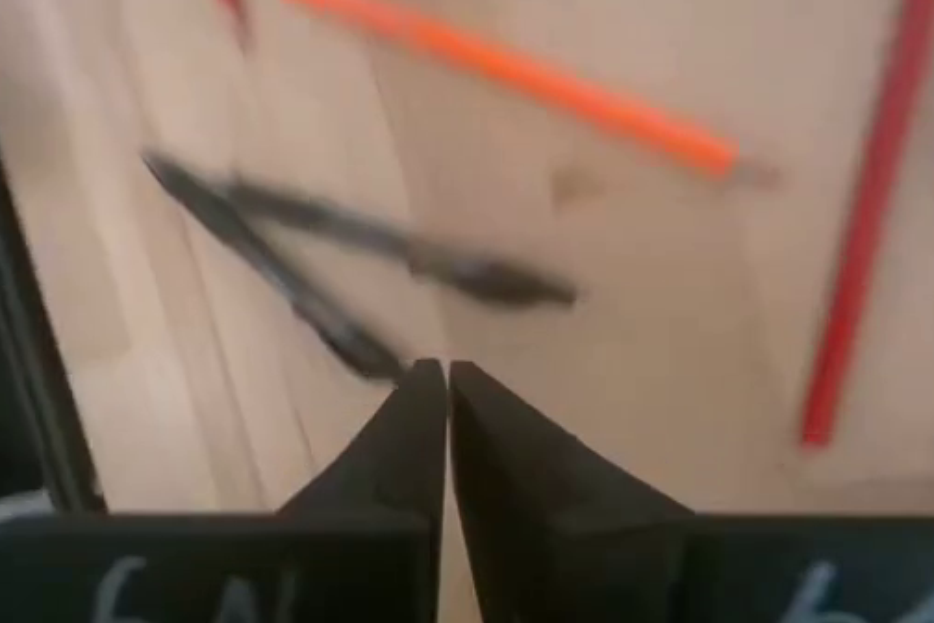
Asked which side of the orange pencil at <618, 114> the red pencil at <862, 243> is on, which answer would be a lie, right or left?
[1] right
[2] left
Answer: [2] left
Using top-left origin pixel coordinates, which of the red pencil at <862, 243> or the orange pencil at <618, 114> has the maximum vertical coordinate?
[1] the orange pencil
[2] the red pencil
Answer: [2] the red pencil
Which side of the red pencil at <862, 243> do I put my fingers on to slide it farther from the gripper, left or right, in the camera view?
[1] left
[2] right
Answer: [1] left
If the photo is trimmed a little at a time from the bottom, which of the red pencil at <862, 243> or the orange pencil at <618, 114> gets cut off first?
[1] the red pencil
[2] the orange pencil
Answer: [1] the red pencil
